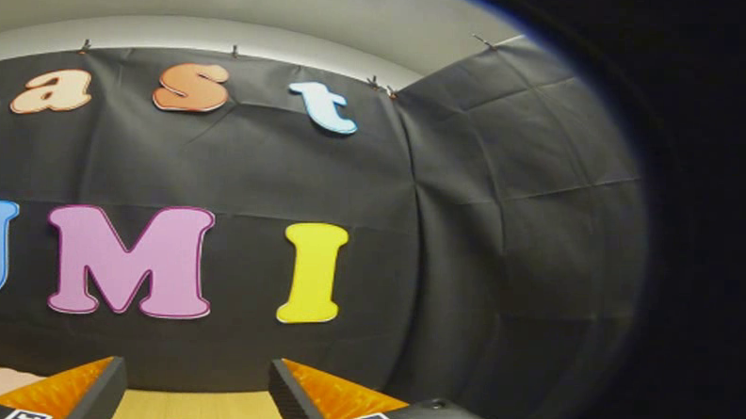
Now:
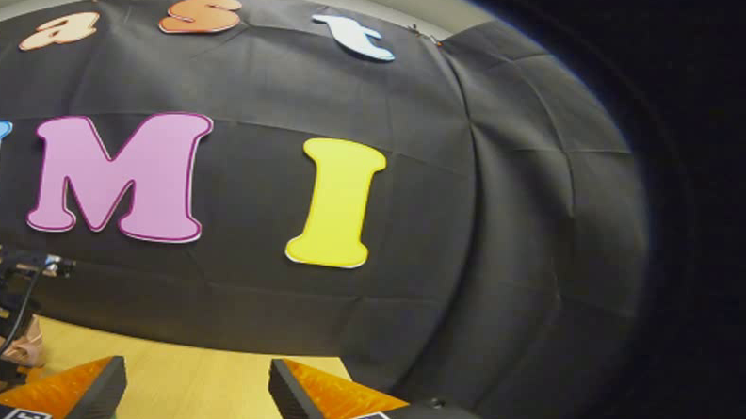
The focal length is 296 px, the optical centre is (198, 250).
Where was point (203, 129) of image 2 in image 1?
[207, 223]
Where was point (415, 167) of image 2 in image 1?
[370, 235]
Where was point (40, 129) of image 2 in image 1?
[52, 216]
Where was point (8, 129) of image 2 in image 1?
[15, 211]
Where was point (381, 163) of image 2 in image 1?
[344, 238]
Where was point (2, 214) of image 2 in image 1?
[17, 295]
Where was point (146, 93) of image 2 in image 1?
[151, 182]
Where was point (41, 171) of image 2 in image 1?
[59, 259]
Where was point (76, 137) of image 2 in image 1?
[92, 229]
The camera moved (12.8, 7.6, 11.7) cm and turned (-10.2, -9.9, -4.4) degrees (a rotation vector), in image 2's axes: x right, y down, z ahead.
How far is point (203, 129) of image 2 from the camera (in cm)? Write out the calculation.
Match in image 1: (207, 223)
Lens distortion: too large to triangulate
Depth ≈ 50.3 cm
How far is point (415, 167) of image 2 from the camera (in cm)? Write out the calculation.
Match in image 1: (370, 235)
Lens distortion: too large to triangulate
Depth ≈ 47.2 cm
